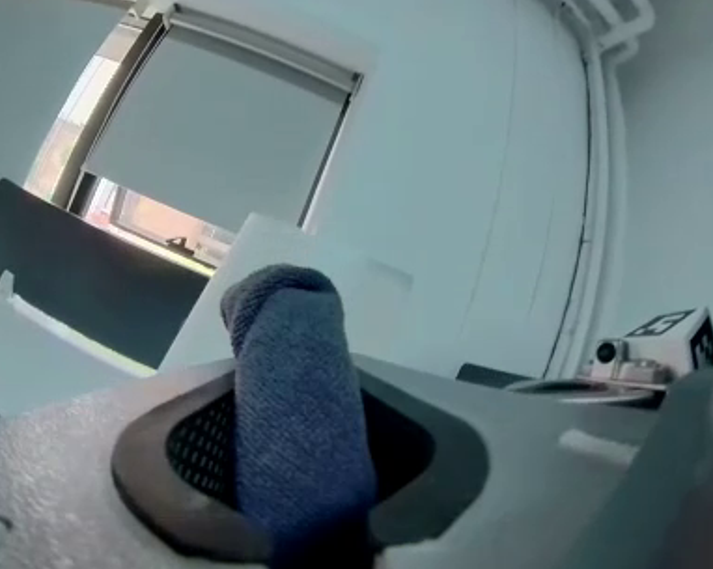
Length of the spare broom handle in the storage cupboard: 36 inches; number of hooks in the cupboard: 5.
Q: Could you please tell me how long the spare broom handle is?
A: The spare broom handle is 36 inches long.
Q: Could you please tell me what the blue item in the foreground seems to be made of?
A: It seems to be made of a woven or knitted fabric.
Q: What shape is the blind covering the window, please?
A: The blind is rectangular.
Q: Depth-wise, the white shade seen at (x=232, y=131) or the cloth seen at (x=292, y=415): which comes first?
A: cloth
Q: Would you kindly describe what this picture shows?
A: A rolled-up piece of blue fabric stands in a dark-rimmed opening on a grey surface, in a pale room with a window partly covered by a blind and white pipes running along the wall.
